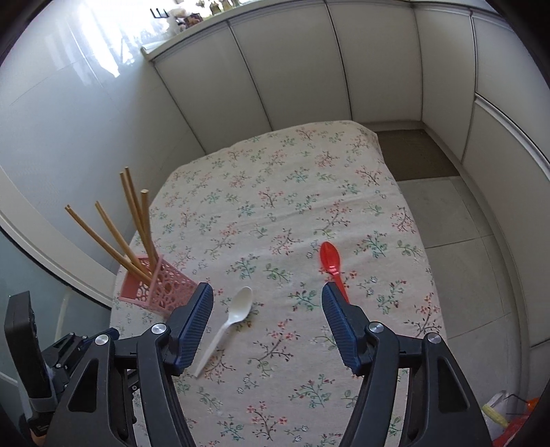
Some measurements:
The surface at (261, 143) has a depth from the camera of 535 mm.
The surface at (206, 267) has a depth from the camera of 362 mm.
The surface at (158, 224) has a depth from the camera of 495 mm.
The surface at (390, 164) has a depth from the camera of 791 mm.
